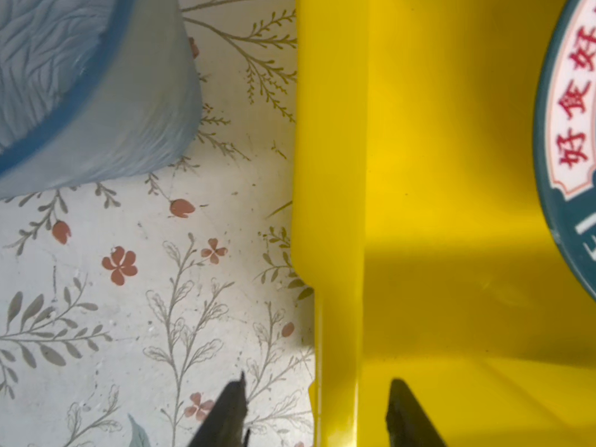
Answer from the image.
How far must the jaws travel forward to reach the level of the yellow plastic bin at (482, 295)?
Estimated 10 centimetres.
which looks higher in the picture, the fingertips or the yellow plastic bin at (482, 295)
In the picture, the yellow plastic bin at (482, 295) appears higher than the fingertips.
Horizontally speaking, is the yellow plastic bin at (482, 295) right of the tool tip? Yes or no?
Yes
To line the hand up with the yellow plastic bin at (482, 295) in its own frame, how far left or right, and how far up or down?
It's 10 centimetres to the right and 6 centimetres down in the gripper's frame.
